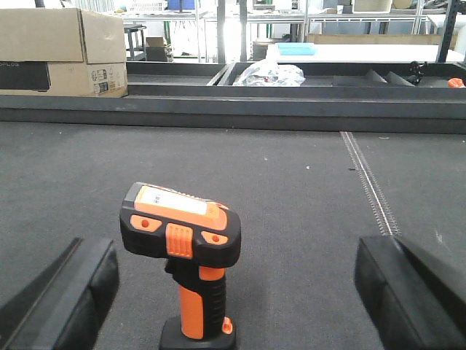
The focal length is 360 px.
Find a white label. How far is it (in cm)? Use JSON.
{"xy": [153, 196], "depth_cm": 30.6}
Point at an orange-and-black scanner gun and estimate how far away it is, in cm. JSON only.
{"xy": [188, 230], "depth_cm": 29.3}
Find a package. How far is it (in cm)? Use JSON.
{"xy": [59, 51], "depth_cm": 94.8}
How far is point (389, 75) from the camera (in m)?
1.765
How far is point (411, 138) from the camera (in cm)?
87.2
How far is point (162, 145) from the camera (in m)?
0.868
